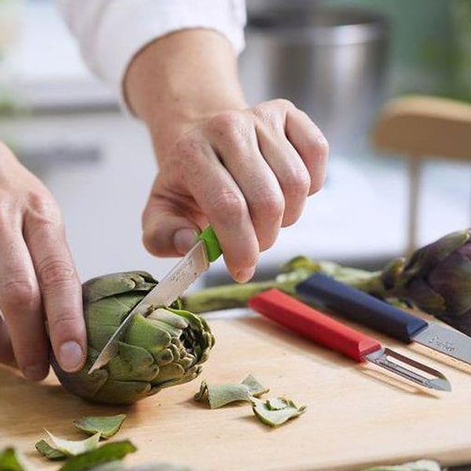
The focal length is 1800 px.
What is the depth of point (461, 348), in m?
1.085
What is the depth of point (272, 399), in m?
1.034
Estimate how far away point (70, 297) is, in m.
1.035
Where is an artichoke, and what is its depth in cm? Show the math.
Position in the image: (139, 345)
Edges: (51, 358), (211, 334)
Apparent size = sqrt((211 - 51)**2 + (358 - 334)**2) = 162 px
Physical size ~ 9.2 cm
Depth = focal length * physical size / apparent size = 1800 * 9.2 / 162 = 102.2 cm
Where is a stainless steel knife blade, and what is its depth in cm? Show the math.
Position in the image: (166, 289)
Edges: (88, 372), (215, 235)
Apparent size = sqrt((215 - 88)**2 + (372 - 235)**2) = 187 px
Physical size ~ 10.9 cm
Depth = focal length * physical size / apparent size = 1800 * 10.9 / 187 = 104.9 cm
